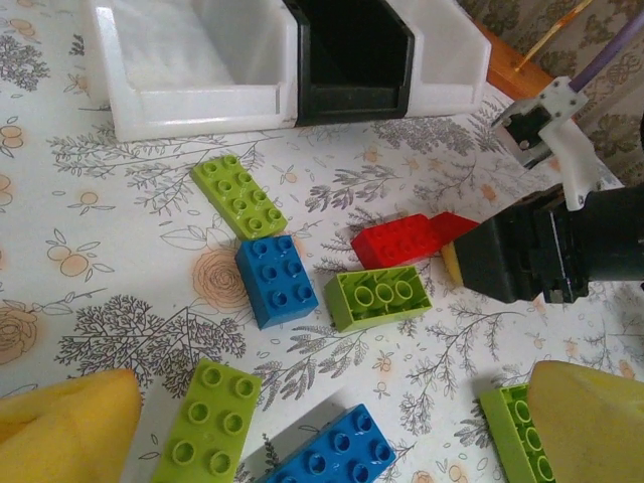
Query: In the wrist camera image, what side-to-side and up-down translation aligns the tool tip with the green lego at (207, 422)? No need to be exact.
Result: left by 0.05 m; down by 0.07 m
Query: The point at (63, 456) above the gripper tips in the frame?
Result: no
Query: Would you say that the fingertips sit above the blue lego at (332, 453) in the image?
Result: yes
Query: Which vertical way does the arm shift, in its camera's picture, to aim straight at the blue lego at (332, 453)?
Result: down
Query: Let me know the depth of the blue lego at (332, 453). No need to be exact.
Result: roughly 0.19 m
